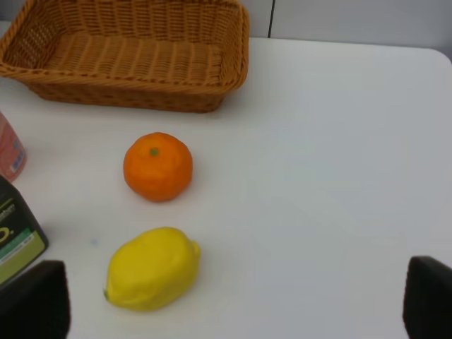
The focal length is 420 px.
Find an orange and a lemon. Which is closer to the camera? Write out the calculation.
Orange: at (159, 160), depth ~ 43.4 cm
Lemon: at (152, 268), depth ~ 35.7 cm
Depths: 35.7 < 43.4
Closer: lemon
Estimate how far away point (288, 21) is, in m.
0.65
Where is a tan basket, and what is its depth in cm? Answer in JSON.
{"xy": [159, 54], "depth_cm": 60.9}
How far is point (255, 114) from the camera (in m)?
0.56
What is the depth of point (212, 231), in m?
0.44
